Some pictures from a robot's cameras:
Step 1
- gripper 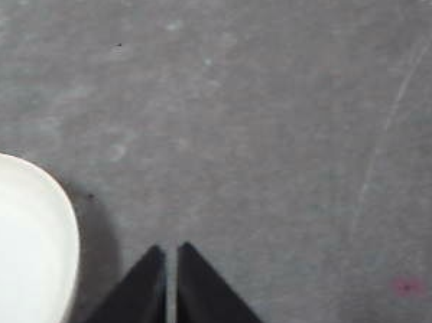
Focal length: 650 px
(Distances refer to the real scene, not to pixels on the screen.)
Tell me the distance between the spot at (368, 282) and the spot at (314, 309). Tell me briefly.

~2.4cm

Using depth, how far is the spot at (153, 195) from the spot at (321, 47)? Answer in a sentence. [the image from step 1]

I'd say 14.8cm.

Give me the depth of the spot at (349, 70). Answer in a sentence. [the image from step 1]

The spot at (349, 70) sits about 37.3cm away.

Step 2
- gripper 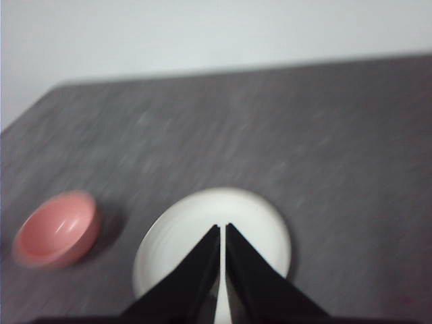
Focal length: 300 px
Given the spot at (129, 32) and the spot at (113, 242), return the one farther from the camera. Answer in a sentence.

The spot at (129, 32) is deeper.

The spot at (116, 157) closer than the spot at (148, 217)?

no

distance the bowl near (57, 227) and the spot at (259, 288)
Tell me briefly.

Around 51.0cm, point to point.

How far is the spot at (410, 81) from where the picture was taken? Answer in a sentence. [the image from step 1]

The spot at (410, 81) sits about 35.2cm away.

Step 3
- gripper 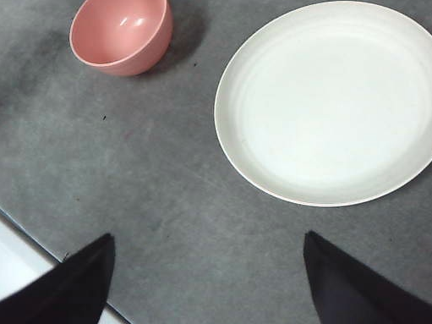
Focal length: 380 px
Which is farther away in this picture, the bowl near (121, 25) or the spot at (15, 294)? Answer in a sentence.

The bowl near (121, 25) is deeper.

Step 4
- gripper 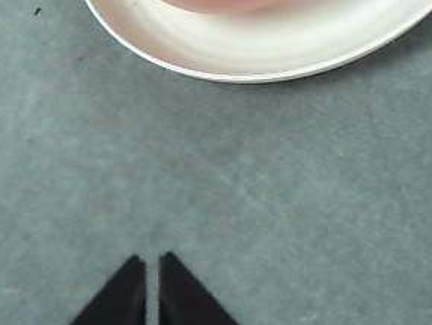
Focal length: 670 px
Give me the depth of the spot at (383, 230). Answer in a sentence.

It's 27.4cm away.

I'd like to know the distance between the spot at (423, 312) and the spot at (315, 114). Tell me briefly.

Roughly 8.9cm.

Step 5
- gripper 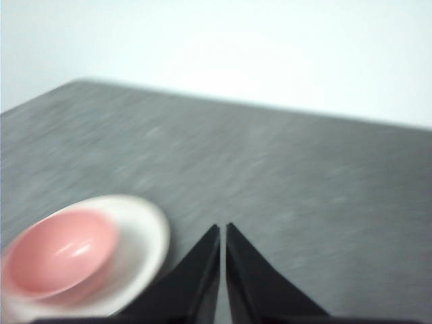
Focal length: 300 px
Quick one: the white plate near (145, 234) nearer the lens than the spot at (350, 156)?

yes

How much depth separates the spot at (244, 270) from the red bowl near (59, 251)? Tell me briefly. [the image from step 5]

Estimated 30.9cm.

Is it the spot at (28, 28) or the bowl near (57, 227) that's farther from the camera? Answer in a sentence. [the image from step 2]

That would be the spot at (28, 28).

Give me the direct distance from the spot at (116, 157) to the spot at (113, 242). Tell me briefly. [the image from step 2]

Just about 21.2cm.

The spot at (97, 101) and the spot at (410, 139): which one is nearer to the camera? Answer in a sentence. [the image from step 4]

Pretty sure it's the spot at (410, 139).

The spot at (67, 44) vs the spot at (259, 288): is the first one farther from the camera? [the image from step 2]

yes

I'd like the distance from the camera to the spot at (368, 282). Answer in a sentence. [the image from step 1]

The depth is 25.9cm.

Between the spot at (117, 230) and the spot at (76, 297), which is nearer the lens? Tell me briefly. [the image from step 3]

the spot at (76, 297)

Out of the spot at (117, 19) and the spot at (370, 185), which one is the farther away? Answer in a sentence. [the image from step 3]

The spot at (117, 19) is more distant.

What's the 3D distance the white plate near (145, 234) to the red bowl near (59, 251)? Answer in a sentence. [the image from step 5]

The distance is about 10.8cm.

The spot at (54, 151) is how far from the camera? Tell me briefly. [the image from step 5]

63.3cm or so.

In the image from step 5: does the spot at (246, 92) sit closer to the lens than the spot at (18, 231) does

no

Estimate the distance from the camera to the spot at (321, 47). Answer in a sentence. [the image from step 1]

I'd say 39.8cm.

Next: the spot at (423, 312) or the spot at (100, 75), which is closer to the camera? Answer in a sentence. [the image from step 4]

The closer one is the spot at (423, 312).

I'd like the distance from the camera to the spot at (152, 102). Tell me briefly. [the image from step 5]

Roughly 81.1cm from the viewpoint.

